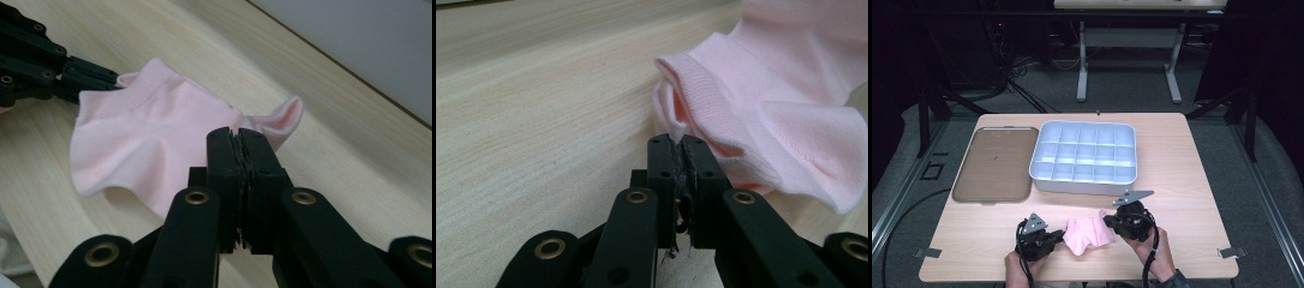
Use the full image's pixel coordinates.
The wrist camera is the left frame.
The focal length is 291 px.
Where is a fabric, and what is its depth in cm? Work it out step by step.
Position in the image: (147, 135)
Edges: (160, 215), (196, 84)
Apparent size = √((196 - 160)² + (215 - 84)²) = 136 px
Physical size ≈ 8.4 cm
Distance from the camera = focal length · physical size / apparent size = 291 · 8.4 / 136 = 18.0 cm
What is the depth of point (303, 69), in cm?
20.7
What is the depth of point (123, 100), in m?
0.186
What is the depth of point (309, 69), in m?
0.206
